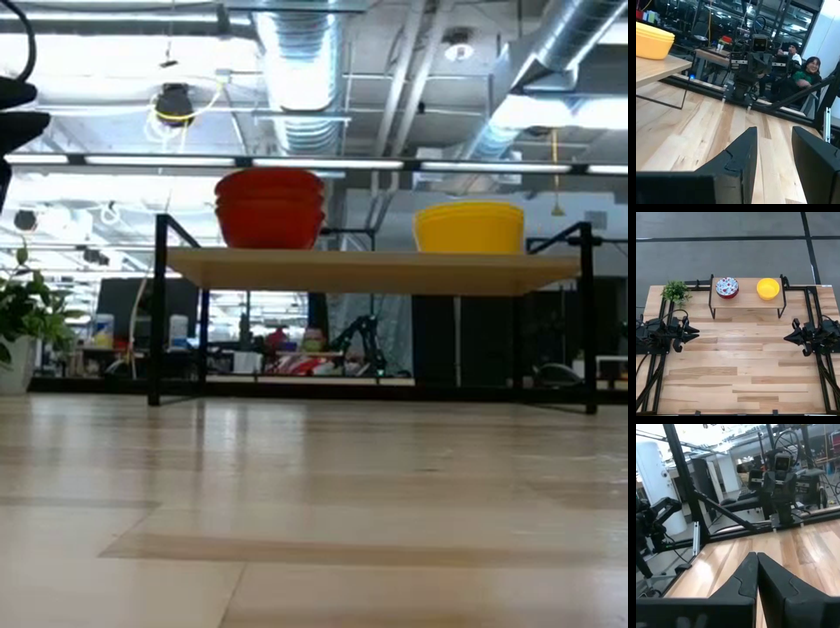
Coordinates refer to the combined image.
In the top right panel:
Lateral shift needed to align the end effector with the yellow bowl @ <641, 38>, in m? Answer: left 0.243
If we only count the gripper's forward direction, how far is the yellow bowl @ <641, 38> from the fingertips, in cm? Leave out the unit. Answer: 28.3
